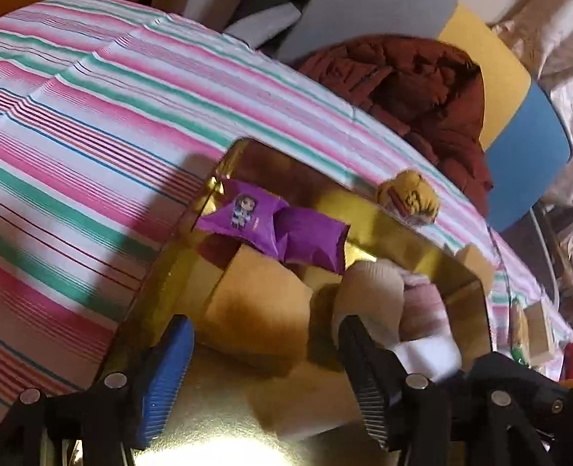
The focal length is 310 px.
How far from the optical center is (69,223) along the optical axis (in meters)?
0.162

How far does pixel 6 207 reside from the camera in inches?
5.52

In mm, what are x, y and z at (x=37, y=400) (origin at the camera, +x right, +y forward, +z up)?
(-67, 54, -46)

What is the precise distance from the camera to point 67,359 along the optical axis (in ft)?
0.407

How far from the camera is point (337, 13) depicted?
72.1cm

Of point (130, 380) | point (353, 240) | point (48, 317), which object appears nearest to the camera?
point (130, 380)

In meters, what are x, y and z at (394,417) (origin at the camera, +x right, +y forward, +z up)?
(0.029, 0.068, -0.048)

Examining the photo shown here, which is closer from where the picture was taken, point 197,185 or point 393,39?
point 197,185

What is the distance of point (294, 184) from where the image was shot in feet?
0.757

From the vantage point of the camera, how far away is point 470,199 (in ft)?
2.136

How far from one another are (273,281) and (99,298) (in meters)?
0.102

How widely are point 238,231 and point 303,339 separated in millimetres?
77

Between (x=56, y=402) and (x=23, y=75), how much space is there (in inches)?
12.41

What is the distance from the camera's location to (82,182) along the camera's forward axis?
18.0cm

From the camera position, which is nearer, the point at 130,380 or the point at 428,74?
the point at 130,380

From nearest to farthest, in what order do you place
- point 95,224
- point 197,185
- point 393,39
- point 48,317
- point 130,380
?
1. point 130,380
2. point 48,317
3. point 95,224
4. point 197,185
5. point 393,39

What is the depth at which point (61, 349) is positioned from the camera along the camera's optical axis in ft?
0.409

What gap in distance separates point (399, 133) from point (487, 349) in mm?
622

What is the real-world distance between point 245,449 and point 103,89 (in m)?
0.314

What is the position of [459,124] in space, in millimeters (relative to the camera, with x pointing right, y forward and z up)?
(485, 725, 301)

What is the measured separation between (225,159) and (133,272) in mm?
93

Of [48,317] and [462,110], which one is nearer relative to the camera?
[48,317]

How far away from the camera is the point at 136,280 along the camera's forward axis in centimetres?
16.9
